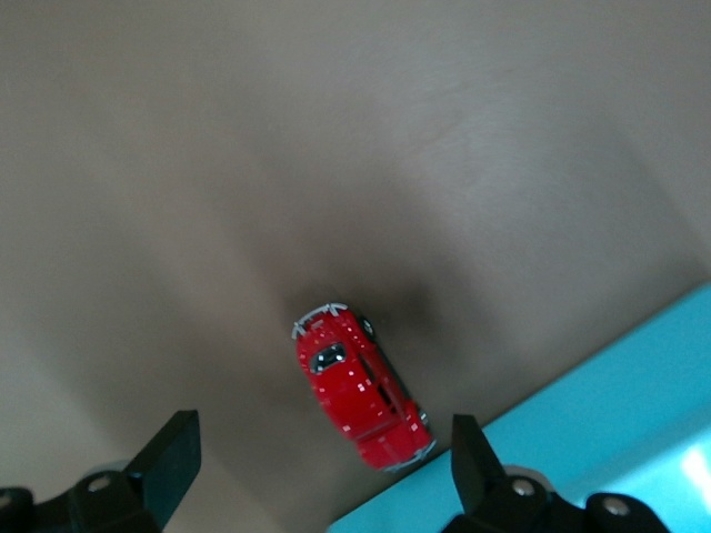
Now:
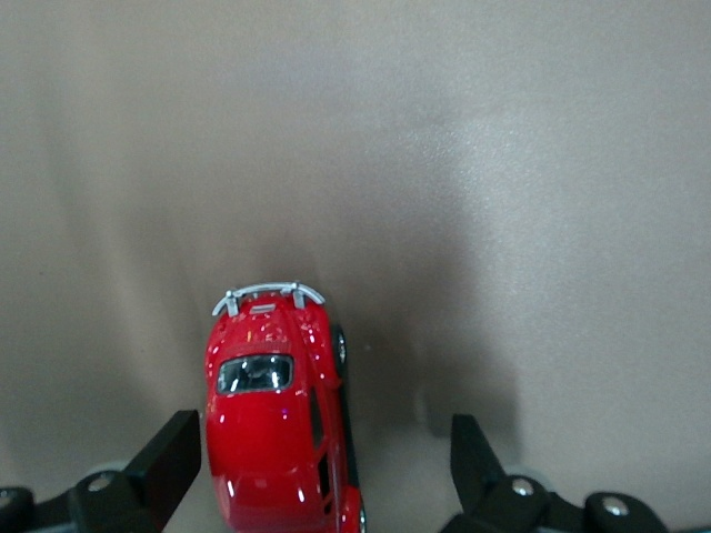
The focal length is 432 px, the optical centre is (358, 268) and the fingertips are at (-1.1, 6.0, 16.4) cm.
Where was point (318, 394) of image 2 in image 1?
[363, 356]
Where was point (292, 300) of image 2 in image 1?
[330, 313]
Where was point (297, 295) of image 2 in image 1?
[331, 310]
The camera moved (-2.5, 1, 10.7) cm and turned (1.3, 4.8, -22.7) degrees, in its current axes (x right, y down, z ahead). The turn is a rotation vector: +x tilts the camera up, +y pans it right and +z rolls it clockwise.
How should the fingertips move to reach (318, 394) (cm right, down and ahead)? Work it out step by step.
Match in image 1: (363, 356)
Lens distortion: small
With the camera's turn undone = (363, 356) rotated by (-1.3, -4.8, 22.7) degrees = (291, 354)
Shift in y = 354 − 394 = -40 px
Pixels from centre = 354 − 268 = 86 px
Depth = (focal length × move down − pixels from centre × move ahead) ÷ shift = (432 × 1 − 86 × 10.7) ÷ (-40) = (432 − 920.2) ÷ (-40) = -488.2 ÷ (-40) = 12.2 cm
Right of the camera = (x − centre x) × depth ÷ focal length = (318 − 358) × 12.2 ÷ 432 = -1.1 cm
Down from the camera = (y − centre y) × depth ÷ focal length = (394 − 268) × 12.2 ÷ 432 = 3.6 cm
Offset = (right, down, depth) − fingertips = (-1.1, 3.6, 12.2) − (-1.1, 6.0, 16.4) = (0.0, -2.4, -4.2) cm
Is that point where the fingertips would close? no
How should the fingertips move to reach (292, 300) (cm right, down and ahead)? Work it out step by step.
Match in image 1: (330, 313)
Lens distortion: small, but the point shifts too little to triangulate reliably
Estimated depth ≈ 14.4 cm
Right of the camera = (x − centre x) × depth ÷ focal length = (292 − 358) × 14.4 ÷ 432 = -2.2 cm
Down from the camera = (y − centre y) × depth ÷ focal length = (300 − 268) × 14.4 ÷ 432 = 1.1 cm
Offset = (right, down, depth) − fingertips = (-2.2, 1.1, 14.4) − (-1.1, 6.0, 16.4) = (-1.1, -4.9, -2.0) cm
Is that point where the fingertips would close? no
